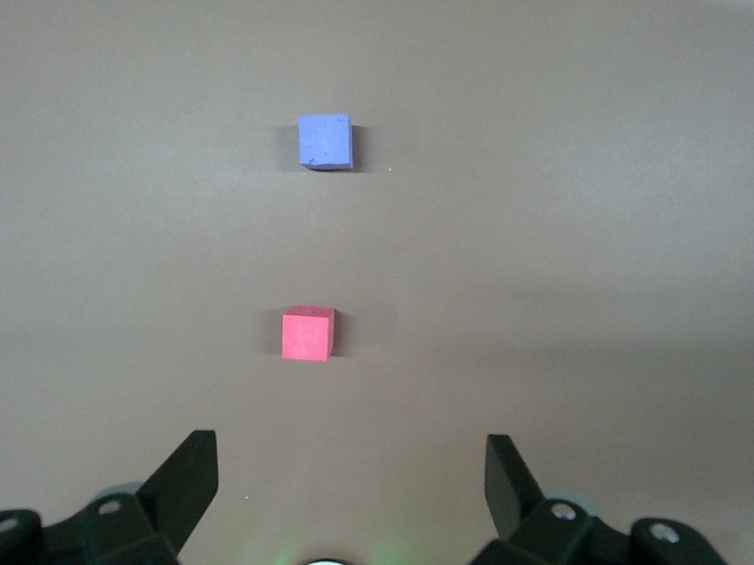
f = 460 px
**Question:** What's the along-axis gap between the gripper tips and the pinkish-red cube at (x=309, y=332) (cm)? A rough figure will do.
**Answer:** 43 centimeters

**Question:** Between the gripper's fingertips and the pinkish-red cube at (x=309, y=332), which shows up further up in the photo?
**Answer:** the pinkish-red cube at (x=309, y=332)

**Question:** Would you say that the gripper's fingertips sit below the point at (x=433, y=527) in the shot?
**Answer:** no

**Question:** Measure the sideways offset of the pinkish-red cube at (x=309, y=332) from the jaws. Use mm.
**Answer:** left 83 millimeters

